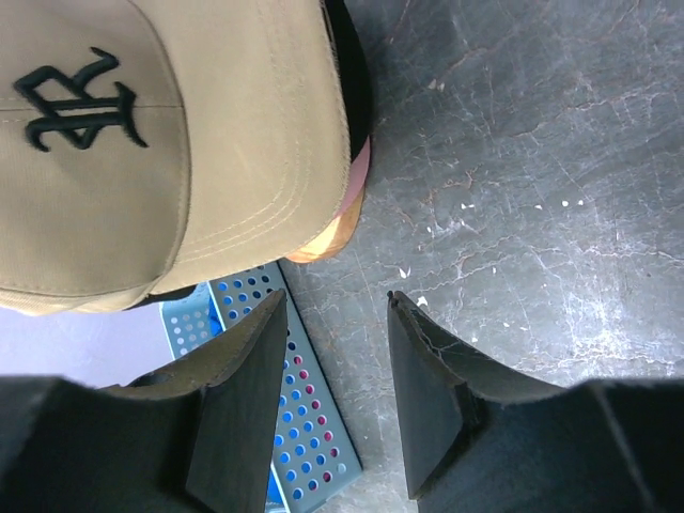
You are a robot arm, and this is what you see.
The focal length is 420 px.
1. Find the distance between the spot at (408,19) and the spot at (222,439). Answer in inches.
11.0
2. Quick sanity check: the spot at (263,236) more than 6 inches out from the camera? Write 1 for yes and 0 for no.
1
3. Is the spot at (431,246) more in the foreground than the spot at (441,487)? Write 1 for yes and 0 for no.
0
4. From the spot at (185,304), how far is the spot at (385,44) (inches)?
16.8
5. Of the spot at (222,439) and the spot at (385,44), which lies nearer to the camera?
spot at (222,439)
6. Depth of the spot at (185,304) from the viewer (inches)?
22.3
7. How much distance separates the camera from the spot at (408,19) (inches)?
10.5
